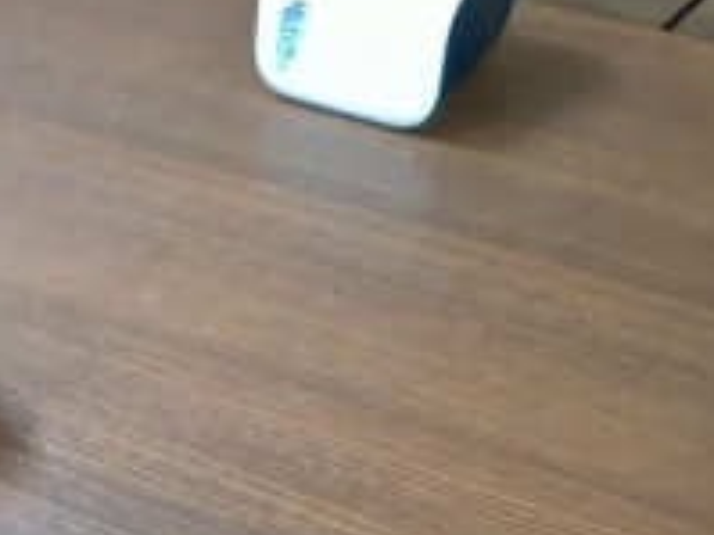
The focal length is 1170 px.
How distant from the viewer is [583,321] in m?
0.400

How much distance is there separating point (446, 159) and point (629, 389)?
0.153 metres

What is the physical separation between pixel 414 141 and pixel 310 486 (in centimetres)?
20.1

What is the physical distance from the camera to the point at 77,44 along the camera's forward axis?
56.7 centimetres

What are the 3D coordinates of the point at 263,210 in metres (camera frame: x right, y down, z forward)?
(-0.033, -0.023, 0.455)

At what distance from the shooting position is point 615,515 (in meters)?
0.328

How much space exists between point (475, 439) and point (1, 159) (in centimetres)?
23.5

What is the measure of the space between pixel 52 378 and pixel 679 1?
387 mm

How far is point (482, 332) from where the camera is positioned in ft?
1.299

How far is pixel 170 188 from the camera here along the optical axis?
1.531 feet

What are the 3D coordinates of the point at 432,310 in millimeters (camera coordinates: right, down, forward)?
(27, 14, 405)

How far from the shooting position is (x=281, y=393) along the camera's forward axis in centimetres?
37.1

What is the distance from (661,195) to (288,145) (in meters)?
0.156

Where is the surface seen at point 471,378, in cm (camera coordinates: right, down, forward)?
(3.8, 3.5, 37.5)

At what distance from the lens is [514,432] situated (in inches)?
13.99

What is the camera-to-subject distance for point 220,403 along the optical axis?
0.367m

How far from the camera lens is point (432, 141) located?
500mm
